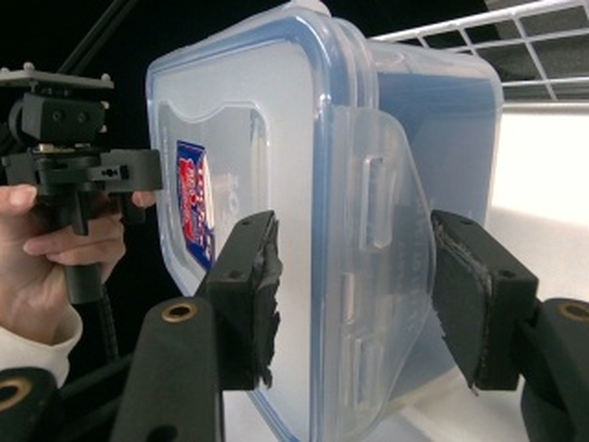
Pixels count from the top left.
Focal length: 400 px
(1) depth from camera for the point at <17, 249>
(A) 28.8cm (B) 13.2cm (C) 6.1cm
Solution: A
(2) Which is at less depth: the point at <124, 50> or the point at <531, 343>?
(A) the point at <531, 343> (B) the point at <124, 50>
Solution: A
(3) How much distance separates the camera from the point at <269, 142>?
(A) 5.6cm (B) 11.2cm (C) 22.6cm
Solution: B
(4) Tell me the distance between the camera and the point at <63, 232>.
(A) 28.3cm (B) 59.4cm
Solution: A
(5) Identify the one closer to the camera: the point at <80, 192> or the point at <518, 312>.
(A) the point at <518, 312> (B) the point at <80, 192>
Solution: A
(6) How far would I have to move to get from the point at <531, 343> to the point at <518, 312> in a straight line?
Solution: 0.6cm
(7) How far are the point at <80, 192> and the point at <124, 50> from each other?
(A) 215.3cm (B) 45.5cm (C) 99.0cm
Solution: C
